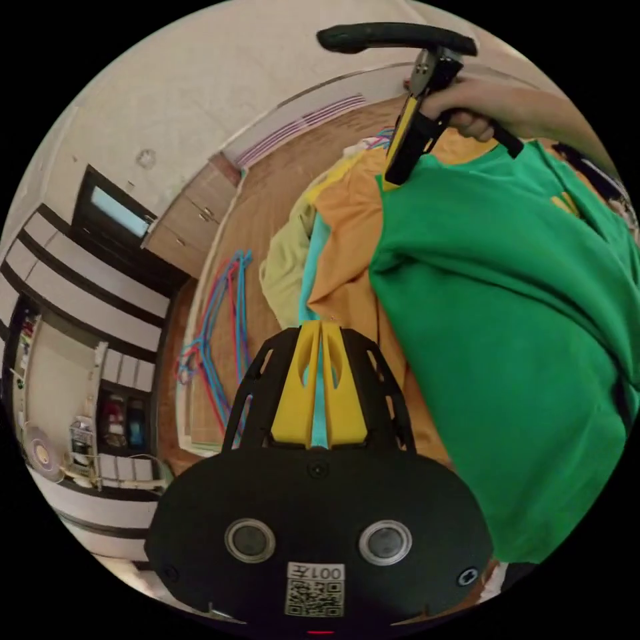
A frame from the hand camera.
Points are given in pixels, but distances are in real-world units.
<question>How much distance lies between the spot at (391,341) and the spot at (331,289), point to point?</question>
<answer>roughly 9.4 cm</answer>
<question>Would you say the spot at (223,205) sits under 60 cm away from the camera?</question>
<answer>no</answer>
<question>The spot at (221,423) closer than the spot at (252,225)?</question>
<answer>yes</answer>
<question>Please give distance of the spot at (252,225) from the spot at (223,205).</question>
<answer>roughly 103.7 cm</answer>
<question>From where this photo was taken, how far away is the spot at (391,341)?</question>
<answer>roughly 14.9 cm</answer>
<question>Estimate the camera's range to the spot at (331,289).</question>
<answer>roughly 21.0 cm</answer>
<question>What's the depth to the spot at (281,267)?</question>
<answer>roughly 31.9 cm</answer>
